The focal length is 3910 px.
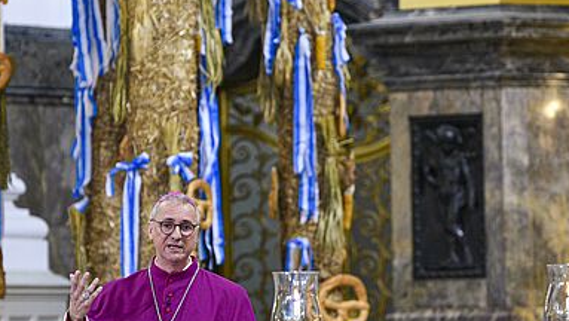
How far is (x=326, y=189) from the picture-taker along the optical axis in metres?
18.9

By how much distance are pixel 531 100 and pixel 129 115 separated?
535 centimetres

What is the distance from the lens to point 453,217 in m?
22.8

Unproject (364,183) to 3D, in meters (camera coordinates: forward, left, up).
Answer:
(25.77, -0.53, -0.15)

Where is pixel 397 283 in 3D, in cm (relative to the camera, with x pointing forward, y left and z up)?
(2307, -67, -72)

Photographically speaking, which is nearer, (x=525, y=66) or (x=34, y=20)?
(x=525, y=66)

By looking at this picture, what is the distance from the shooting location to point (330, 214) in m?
18.9

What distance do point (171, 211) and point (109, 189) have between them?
4.06 meters

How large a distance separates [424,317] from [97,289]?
29.5ft

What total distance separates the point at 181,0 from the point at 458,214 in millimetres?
5428

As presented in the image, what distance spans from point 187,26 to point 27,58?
31.2 ft

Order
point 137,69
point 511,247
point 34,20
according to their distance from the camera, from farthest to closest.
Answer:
1. point 34,20
2. point 511,247
3. point 137,69

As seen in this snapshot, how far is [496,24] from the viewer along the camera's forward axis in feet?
73.5

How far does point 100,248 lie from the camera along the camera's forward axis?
18.1 metres

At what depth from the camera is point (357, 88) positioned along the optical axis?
25520 millimetres

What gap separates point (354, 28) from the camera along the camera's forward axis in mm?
22610

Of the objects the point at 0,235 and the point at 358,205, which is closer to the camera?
the point at 0,235

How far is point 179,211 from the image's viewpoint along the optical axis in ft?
45.7

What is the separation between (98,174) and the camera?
18.6 metres

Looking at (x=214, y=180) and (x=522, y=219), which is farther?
(x=522, y=219)

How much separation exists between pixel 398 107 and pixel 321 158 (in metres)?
4.16

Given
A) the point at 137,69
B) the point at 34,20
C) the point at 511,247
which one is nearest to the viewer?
the point at 137,69

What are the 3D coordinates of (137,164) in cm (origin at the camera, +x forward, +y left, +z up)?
(1765, 66, -2)
